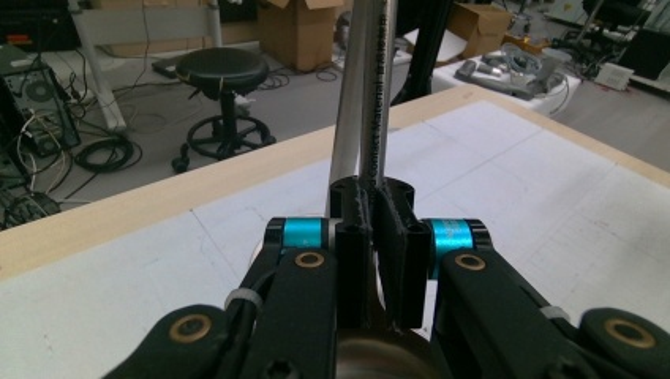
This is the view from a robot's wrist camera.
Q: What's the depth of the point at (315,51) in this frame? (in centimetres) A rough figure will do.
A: 236
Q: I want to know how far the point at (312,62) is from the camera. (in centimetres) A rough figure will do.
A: 239
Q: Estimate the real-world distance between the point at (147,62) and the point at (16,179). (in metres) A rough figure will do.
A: 1.25
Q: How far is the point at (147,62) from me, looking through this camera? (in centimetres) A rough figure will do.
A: 219
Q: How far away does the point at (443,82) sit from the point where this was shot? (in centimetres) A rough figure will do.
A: 208
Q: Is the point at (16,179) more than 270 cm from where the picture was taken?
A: No
